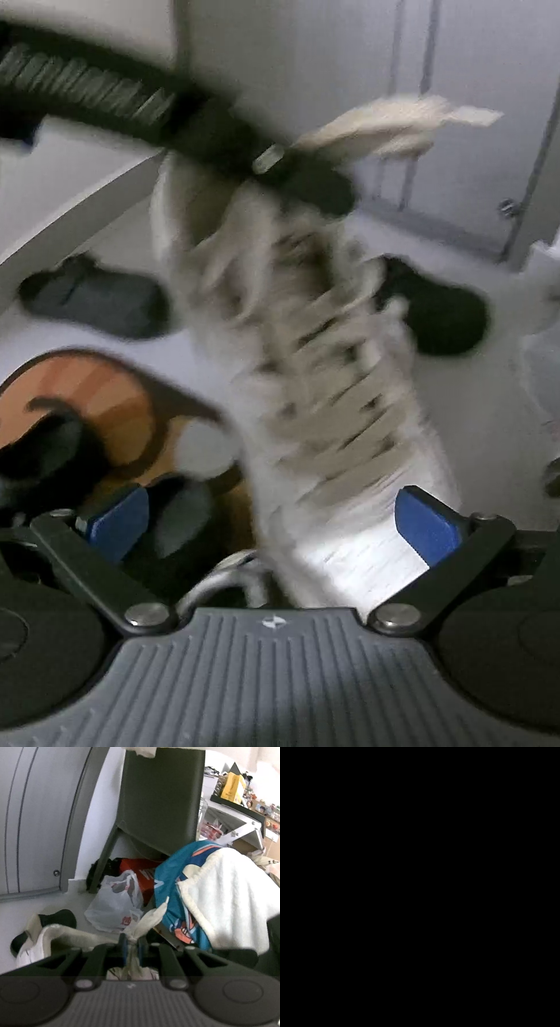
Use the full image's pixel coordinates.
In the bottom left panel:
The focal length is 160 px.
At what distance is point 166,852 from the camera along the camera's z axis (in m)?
0.481

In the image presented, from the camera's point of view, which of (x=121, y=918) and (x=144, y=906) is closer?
(x=121, y=918)

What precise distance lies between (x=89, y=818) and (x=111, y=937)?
1.678 ft

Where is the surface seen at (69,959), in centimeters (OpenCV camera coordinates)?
(-3.7, 3.8, 7.1)

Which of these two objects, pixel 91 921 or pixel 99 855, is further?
pixel 99 855

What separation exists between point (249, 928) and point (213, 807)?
80.2 cm

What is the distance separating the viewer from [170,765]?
1.159ft

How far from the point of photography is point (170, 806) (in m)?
0.415

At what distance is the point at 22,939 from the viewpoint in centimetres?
39.4

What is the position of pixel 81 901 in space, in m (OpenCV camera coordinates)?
(-0.286, 0.068, 0.738)

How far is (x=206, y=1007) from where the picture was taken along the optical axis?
0.122ft

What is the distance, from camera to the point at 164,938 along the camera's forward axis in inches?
22.80

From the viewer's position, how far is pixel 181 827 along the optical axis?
41.4 cm

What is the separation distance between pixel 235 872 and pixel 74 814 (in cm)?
59.4

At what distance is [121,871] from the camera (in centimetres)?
78.4

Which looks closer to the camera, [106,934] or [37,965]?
[37,965]

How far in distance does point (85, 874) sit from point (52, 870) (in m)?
0.176

